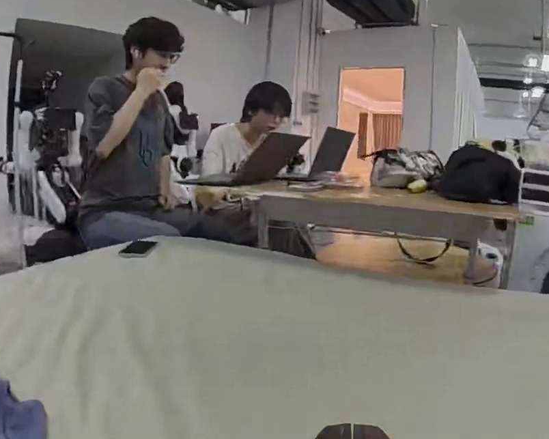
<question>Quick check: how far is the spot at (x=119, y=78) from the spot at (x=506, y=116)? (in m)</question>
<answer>Approximately 7.28 m.</answer>
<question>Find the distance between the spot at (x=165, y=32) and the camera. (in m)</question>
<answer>Approximately 1.40 m.</answer>
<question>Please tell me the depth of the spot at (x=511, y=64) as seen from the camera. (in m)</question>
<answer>Approximately 6.23 m.</answer>
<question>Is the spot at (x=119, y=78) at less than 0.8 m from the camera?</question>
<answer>No.</answer>
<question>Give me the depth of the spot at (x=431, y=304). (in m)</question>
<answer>Approximately 0.68 m.</answer>
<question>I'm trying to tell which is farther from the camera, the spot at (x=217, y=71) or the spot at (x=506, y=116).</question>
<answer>The spot at (x=506, y=116).</answer>
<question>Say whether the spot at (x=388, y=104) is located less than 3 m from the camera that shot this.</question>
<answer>No.</answer>
